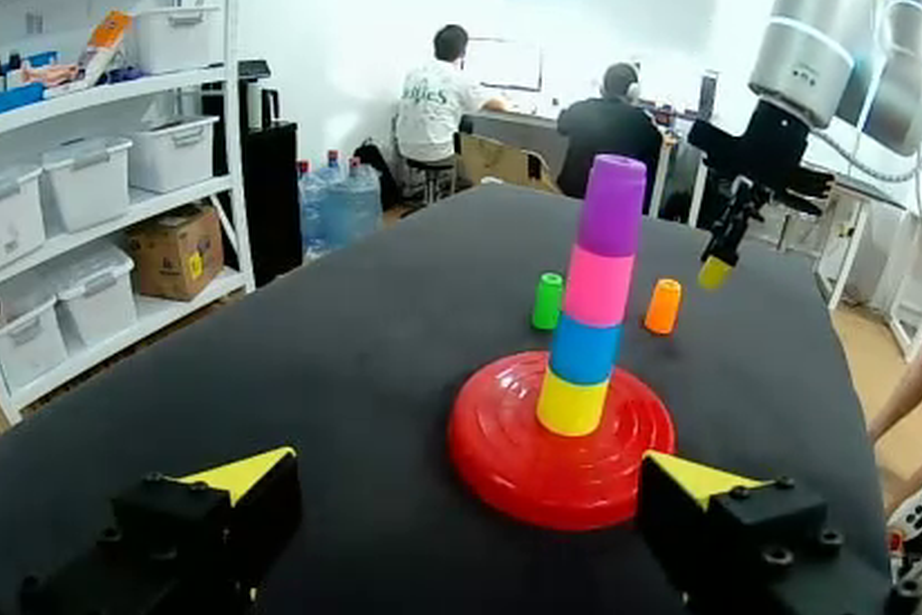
1. Looking at the picture, what's the actual width of the pink cylinder located at (596,287)?
Roughly 1.5 inches.
2. What distance is the purple cylinder located at (612,218) from the camera at?
Roughly 9.7 inches.
3. The pink cylinder located at (596,287) is how far from the purple cylinder located at (612,218)?
Roughly 1.7 inches.
